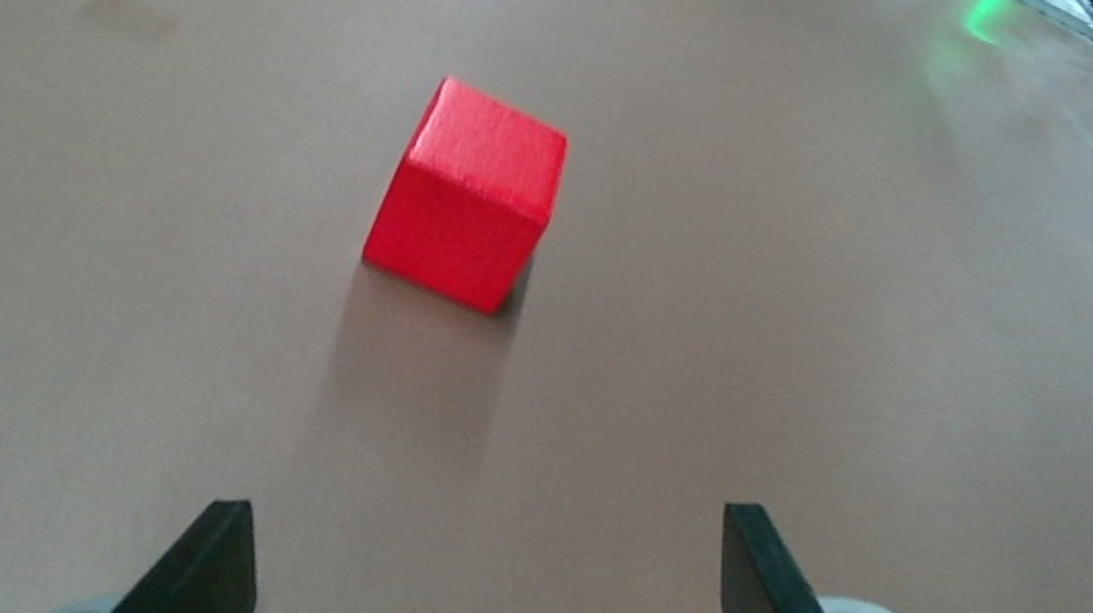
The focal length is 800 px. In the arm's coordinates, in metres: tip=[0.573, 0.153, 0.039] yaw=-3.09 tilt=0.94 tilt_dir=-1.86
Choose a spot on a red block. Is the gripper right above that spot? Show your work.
Red block: at (466, 208)
Spot straight below the gripper: (420, 596)
Error right in the picture ≈ -0.006 m, ignoring height (the point only appears right of the landing spot because of the viewpoint)
Error up in the picture ≈ 0.103 m
Picture right, in the arm's axes = (cos(yaw), sin(yaw)) = (cos(-3.09), sin(-3.09)) = (-0.999, -0.052)
Picture up, in the arm's axes = (-sin(yaw), cos(yaw)) = (0.052, -0.999)
Move = error right × picture right + error up × picture up = -0.006 × (-0.999, -0.052) + 0.103 × (0.052, -0.999) = (0.011, -0.103) m
Goal = tip + move = (0.573, 0.153) + (0.011, -0.103) = (0.584, 0.050) m
Length of the move = √(0.011² + (-0.103)²) = 0.104 m
Lined up (within 0.02 m)? 0.104 ≥ 0.02, so no
